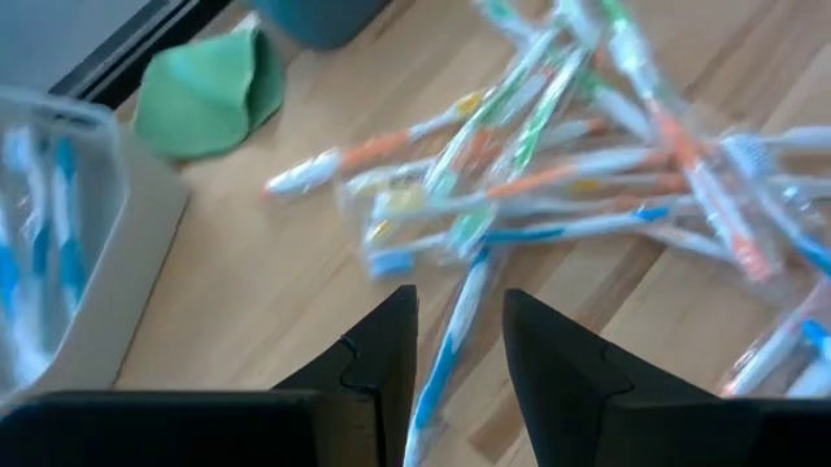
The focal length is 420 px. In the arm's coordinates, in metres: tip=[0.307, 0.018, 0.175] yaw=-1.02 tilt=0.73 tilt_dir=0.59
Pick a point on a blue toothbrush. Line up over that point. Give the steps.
Blue toothbrush: pixel (447, 350)
Where the gripper would land: (445, 364)
Error right in the image ≈ 0.002 m
Error up in the image ≈ 0.008 m
Image right, in the arm's axes = (cos(yaw), sin(yaw)) = (cos(-1.02), sin(-1.02)) = (0.523, -0.852)
Image up, in the arm's axes = (-sin(yaw), cos(yaw)) = (0.852, 0.523)
Move = error right * image right + error up * image up = 0.002 * (0.523, -0.852) + 0.008 * (0.852, 0.523) = (0.008, 0.002) m
New position = tip + move = (0.307, 0.018) + (0.008, 0.002) = (0.315, 0.020) m
Distance to move = sqrt(0.008^2 + 0.002^2) = 0.008 m
Lined up before moving (within 0.02 m)? 0.008 < 0.02, so yes
